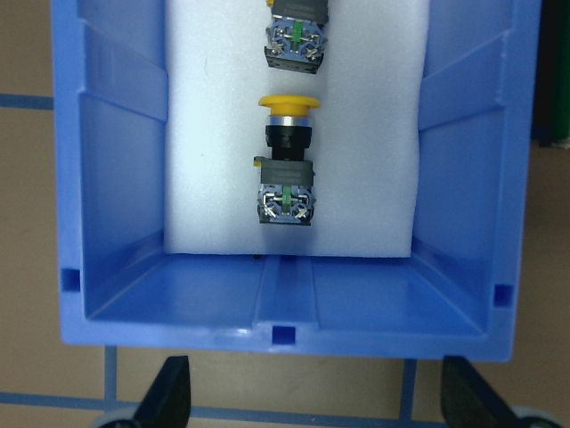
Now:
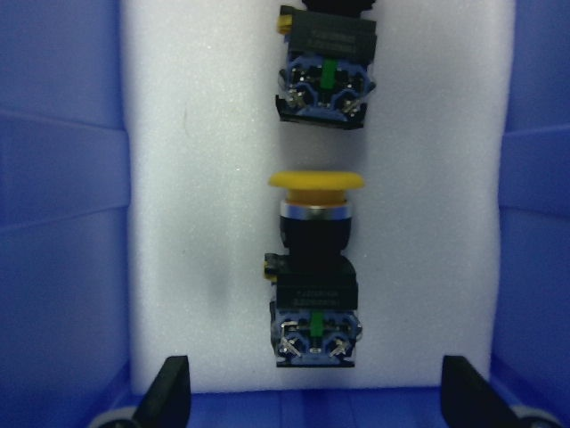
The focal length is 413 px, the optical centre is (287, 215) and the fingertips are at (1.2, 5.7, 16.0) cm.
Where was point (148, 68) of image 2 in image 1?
[182, 29]
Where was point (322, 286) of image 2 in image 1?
[290, 169]
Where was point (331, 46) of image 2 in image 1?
[299, 14]
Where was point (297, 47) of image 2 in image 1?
[277, 14]
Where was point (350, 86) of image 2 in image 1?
[311, 40]
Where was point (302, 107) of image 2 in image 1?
[280, 53]
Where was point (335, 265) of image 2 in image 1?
[300, 157]
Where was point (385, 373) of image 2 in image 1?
[337, 245]
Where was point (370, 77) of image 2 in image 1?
[323, 34]
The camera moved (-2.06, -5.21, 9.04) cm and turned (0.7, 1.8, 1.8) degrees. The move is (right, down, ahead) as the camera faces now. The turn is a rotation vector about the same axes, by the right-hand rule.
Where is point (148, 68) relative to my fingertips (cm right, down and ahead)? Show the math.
Match in image 1: (182, 29)
Lens distortion: small
Corrected for the turn = (182, 29) rotated by (-0.7, -1.8, -1.8) degrees = (163, 37)
Disparity in y = 37 - 68 = -31 px
Pixels from centre = 37 - 215 = -178 px
Depth = (focal length · move down - pixels from centre · move ahead) / disparity = (413 · (-5.21) - (-178) · 9.04) / (-31) = (-2151.73 - (-1609.12)) / (-31) = -542.61 / (-31) = 17.5 cm
Right of the camera = (x - centre x) · depth / focal length = (148 - 287) · 17.5 / 413 = -5.9 cm
Down from the camera = (y - centre y) · depth / focal length = (68 - 215) · 17.5 / 413 = -6.2 cm
From the fingertips = (right, down, depth) - fingertips = (-5.9, -6.2, 17.5) - (1.2, 5.7, 16.0) = (-7.1, -11.9, 1.5) cm
Between the fingers? no
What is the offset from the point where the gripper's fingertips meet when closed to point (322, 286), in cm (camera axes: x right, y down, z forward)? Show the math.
Match in image 1: (290, 169)
Lens distortion: small
Corrected for the turn = (290, 169) rotated by (-0.7, -1.8, -1.8) degrees = (276, 174)
Disparity in y = 174 - 286 = -112 px
Pixels from centre = 174 - 215 = -41 px
Depth = (focal length · move down - pixels from centre · move ahead) / disparity = (413 · (-5.21) - (-41) · 9.04) / (-112) = (-2151.73 - (-370.64)) / (-112) = -1781.09 / (-112) = 15.9 cm
Right of the camera = (x - centre x) · depth / focal length = (322 - 287) · 15.9 / 413 = 1.3 cm
Down from the camera = (y - centre y) · depth / focal length = (286 - 215) · 15.9 / 413 = 2.7 cm
From the fingertips = (right, down, depth) - fingertips = (1.3, 2.7, 15.9) - (1.2, 5.7, 16.0) = (0.1, -3.0, -0.1) cm
Between the fingers? no
